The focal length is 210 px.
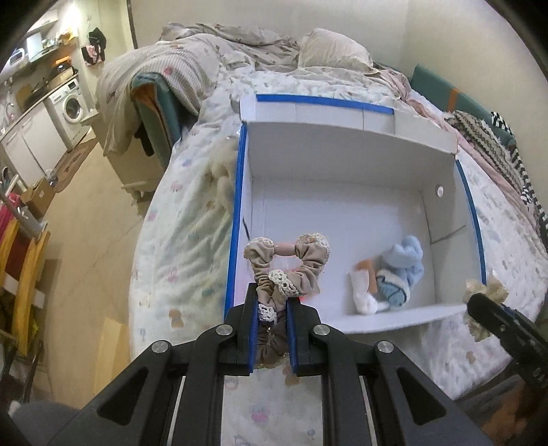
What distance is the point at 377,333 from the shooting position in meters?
0.249

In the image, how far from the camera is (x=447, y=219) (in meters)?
0.264

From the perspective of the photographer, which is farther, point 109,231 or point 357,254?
point 109,231

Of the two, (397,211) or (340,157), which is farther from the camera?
(397,211)

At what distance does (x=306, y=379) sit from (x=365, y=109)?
0.546 meters

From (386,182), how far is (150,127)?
0.558 m

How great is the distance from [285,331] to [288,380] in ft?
0.598

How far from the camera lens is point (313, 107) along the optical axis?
0.408 metres

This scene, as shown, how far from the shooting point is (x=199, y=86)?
1.494 ft

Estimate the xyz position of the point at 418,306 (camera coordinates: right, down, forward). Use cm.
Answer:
(24.2, 12.1, 27.1)

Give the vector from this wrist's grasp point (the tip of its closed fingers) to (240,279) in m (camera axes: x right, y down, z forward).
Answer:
(-0.030, 0.010, 0.070)

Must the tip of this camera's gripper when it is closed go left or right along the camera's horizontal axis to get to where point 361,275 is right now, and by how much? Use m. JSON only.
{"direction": "right", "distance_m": 0.125}

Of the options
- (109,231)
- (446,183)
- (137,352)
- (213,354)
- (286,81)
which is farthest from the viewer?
(109,231)

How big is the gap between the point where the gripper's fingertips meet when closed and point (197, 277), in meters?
0.199

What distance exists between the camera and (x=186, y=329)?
0.823 ft

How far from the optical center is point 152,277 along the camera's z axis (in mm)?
293

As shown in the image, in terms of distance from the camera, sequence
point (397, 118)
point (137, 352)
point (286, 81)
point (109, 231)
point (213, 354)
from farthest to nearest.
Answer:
point (109, 231), point (286, 81), point (397, 118), point (137, 352), point (213, 354)

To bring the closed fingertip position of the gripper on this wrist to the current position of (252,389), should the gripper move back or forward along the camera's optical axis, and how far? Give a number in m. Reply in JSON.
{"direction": "forward", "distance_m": 0.081}

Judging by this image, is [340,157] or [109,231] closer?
[340,157]

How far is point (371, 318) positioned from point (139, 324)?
1.030ft

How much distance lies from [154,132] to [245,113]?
36.4cm

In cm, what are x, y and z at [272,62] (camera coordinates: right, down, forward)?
(0.1, -98.9, 93.3)

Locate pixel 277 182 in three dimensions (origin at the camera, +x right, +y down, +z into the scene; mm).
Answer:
(10, -84, 339)

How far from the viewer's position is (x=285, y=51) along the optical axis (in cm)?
96.7

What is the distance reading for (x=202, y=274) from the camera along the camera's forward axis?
0.297 m

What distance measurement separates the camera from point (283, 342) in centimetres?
10.1

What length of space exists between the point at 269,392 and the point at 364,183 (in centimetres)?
35.5
